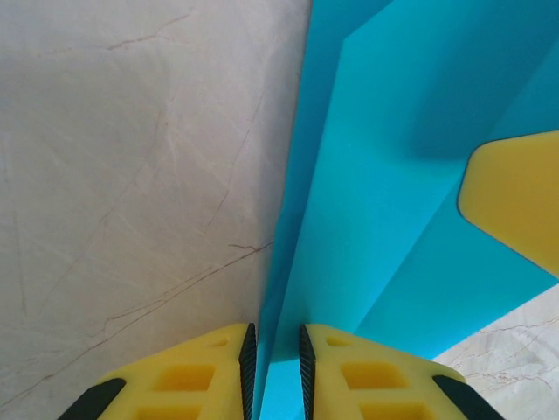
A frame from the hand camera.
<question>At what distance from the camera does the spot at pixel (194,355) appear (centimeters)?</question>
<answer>~7.0 centimeters</answer>
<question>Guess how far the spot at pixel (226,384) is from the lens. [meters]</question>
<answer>~0.060 meters</answer>
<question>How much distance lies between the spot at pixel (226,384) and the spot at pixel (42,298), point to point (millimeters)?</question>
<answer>~42 millimeters</answer>
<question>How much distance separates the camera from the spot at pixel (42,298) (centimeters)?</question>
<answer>~7.0 centimeters</answer>
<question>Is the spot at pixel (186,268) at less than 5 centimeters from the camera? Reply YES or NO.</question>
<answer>NO</answer>
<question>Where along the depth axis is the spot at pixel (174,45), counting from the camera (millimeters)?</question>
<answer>~68 millimeters</answer>
